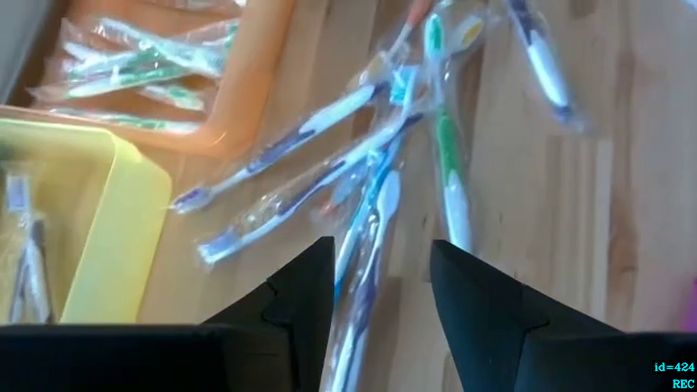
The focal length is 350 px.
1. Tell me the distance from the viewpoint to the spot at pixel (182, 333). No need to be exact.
About 34 mm.
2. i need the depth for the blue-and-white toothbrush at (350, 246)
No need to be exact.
The camera is 232 mm from the blue-and-white toothbrush at (350, 246).
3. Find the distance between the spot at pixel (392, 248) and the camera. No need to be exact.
Roughly 239 mm from the viewpoint.
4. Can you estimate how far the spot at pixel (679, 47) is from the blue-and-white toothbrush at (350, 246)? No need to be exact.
About 258 mm apart.
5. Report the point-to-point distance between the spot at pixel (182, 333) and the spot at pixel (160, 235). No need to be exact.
273 mm
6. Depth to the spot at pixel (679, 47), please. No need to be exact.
The depth is 235 mm.
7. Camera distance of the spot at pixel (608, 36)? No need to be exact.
It's roughly 246 mm from the lens.
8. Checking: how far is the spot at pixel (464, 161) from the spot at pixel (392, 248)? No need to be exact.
I get 78 mm.
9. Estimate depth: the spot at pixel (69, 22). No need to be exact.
The depth is 337 mm.
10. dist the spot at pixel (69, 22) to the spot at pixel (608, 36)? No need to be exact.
Around 466 mm, point to point.
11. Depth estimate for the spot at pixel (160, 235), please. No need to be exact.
It's roughly 272 mm from the lens.
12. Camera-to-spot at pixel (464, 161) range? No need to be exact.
The depth is 242 mm.
